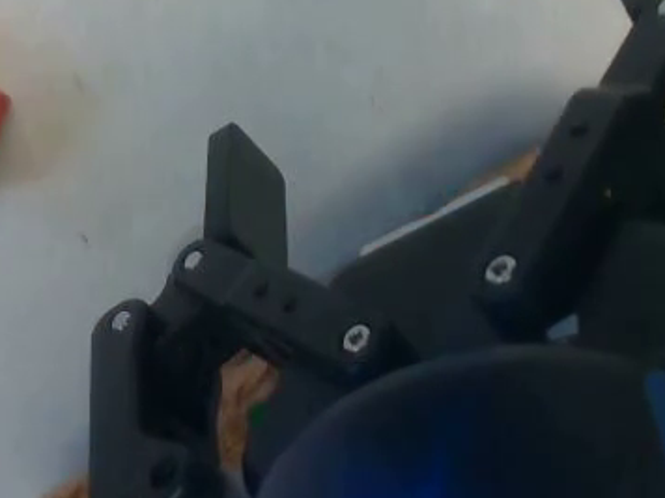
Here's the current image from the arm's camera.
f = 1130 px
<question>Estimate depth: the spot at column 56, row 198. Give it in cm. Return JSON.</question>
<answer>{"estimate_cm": 42.2}</answer>
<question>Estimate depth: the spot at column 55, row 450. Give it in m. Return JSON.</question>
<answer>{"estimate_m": 0.509}</answer>
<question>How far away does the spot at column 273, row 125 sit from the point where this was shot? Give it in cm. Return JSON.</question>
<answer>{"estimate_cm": 40.2}</answer>
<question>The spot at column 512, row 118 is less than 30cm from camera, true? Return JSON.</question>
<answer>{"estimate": false}</answer>
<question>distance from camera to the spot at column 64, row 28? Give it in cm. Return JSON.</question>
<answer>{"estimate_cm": 37.8}</answer>
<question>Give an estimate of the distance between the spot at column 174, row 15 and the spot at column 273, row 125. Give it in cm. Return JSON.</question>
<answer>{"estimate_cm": 5.4}</answer>
